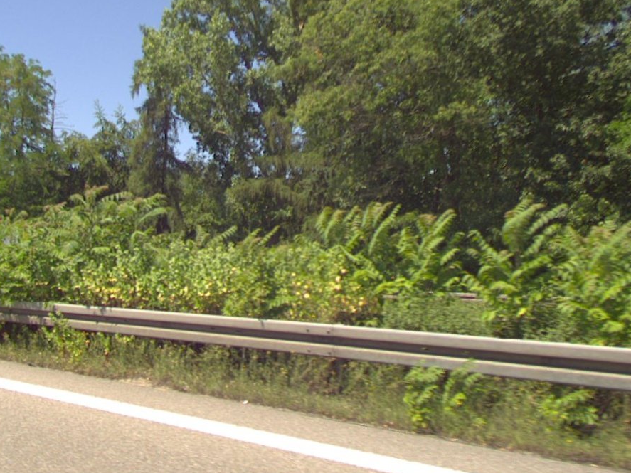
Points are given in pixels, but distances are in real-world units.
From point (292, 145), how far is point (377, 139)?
12.3 metres

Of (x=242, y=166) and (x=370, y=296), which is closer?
(x=370, y=296)

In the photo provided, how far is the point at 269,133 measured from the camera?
54.4m

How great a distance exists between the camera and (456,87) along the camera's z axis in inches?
1171

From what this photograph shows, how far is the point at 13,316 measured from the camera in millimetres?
9218

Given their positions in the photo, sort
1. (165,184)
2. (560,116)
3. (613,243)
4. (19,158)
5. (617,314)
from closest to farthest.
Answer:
(617,314) < (613,243) < (560,116) < (19,158) < (165,184)

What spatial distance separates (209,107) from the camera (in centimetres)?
4923

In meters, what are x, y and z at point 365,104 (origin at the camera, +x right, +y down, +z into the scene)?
(2.27, -6.26, 35.75)

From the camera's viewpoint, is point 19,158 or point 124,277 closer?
point 124,277

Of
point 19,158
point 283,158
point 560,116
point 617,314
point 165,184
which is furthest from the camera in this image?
point 165,184

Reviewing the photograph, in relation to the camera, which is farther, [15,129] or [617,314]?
[15,129]

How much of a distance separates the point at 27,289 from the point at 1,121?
46243 millimetres

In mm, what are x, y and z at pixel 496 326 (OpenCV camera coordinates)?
(1568, 786, 6784)

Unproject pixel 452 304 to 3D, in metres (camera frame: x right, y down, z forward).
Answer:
(1.21, 0.60, 6.84)

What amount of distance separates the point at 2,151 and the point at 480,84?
1450 inches

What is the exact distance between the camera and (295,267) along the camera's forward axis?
7.40 m

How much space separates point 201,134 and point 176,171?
11.7ft

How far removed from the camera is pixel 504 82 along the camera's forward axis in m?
31.4

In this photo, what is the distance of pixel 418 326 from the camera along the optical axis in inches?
269

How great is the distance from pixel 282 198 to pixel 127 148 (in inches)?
530

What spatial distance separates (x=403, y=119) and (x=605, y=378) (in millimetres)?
29022

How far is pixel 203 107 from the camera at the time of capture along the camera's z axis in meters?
46.6

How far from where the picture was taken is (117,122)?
59450mm
